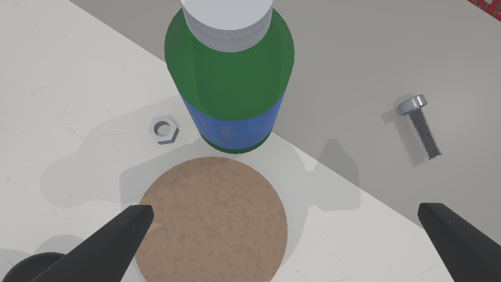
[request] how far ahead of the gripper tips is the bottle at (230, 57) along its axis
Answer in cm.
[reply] approx. 3.4 cm
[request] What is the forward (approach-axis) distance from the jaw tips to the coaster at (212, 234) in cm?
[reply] approx. 7.9 cm
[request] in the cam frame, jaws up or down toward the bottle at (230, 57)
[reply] up
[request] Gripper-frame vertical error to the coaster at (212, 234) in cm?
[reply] 7.0 cm down
